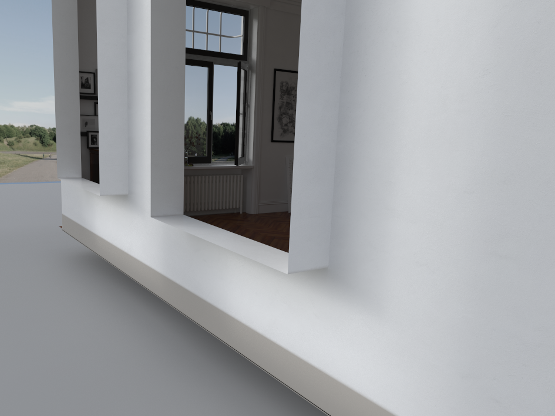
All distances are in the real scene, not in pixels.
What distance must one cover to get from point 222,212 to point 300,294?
21.7 feet

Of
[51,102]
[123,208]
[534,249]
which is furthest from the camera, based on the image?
[51,102]

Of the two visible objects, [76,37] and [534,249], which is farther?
[76,37]

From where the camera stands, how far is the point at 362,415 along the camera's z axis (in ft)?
9.38

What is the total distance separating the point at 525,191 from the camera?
2.06m

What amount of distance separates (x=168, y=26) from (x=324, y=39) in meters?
1.87

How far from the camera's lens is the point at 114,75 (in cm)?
520

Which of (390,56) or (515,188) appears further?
(390,56)

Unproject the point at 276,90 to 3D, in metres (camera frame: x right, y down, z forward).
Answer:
(-0.02, -2.15, 9.60)

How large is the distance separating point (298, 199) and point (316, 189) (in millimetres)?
136

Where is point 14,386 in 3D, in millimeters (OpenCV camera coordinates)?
(-2034, 1380, 3973)

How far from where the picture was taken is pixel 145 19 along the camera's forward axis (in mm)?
4829

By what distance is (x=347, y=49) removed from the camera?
2.79 meters

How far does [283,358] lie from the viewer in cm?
342

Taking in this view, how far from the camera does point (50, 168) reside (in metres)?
10.6

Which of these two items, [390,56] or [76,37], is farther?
[76,37]

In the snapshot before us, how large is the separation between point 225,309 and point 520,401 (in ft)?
7.69

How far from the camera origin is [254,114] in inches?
371

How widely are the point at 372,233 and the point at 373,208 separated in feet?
0.44

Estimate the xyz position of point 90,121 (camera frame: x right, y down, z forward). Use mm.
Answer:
(-2746, -1264, 7651)

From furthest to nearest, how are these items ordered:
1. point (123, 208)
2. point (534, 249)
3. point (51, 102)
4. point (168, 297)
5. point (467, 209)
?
point (51, 102) > point (123, 208) > point (168, 297) > point (467, 209) > point (534, 249)

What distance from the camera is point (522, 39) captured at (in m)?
2.04

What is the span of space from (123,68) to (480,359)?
4.37 metres
